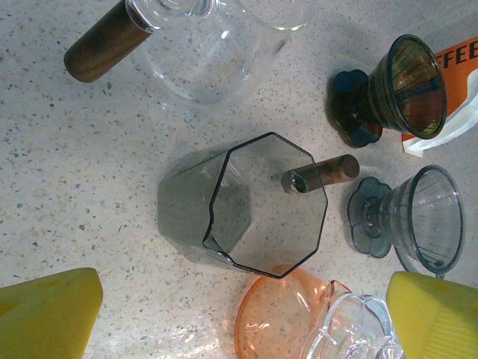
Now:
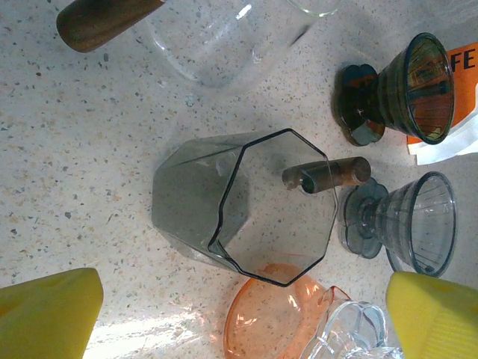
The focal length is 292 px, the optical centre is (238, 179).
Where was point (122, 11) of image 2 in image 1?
[116, 44]
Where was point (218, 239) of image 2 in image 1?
[212, 236]
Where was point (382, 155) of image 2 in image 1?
[384, 155]
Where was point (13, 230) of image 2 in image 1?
[35, 243]
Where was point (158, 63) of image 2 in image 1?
[156, 87]
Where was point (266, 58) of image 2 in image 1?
[256, 73]
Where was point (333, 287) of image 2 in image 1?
[333, 281]
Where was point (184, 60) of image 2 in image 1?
[179, 81]
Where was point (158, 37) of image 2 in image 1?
[155, 64]
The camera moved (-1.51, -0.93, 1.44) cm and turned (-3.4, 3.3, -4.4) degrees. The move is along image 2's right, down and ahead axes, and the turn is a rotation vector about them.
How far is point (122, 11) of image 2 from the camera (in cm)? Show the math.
Same point in image 1: (116, 44)
Lens distortion: small
With the camera's turn undone = (116, 44) rotated by (3.4, -3.3, 4.4) degrees = (104, 8)
Parallax in x = 104 - 122 = -18 px
Pixels from centre = 104 - 238 = -134 px
Depth = (focal length × move right - pixels from centre × move ahead) / parallax = (292 × (-1.51) - (-134) × 1.44) / (-18) = (-440.92 - (-192.96)) / (-18) = -247.96 / (-18) = 13.8 cm
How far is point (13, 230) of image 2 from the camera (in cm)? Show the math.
Same point in image 1: (35, 243)
Lens distortion: small
With the camera's turn undone = (35, 243) rotated by (3.4, -3.3, 4.4) degrees = (7, 211)
Parallax in y = 211 - 230 = -19 px
Pixels from centre = 211 - 179 = 32 px
Depth = (focal length × move down - pixels from centre × move ahead) / parallax = (292 × (-0.93) - 32 × 1.44) / (-19) = (-271.56 - 46.08) / (-19) = -317.64 / (-19) = 16.7 cm
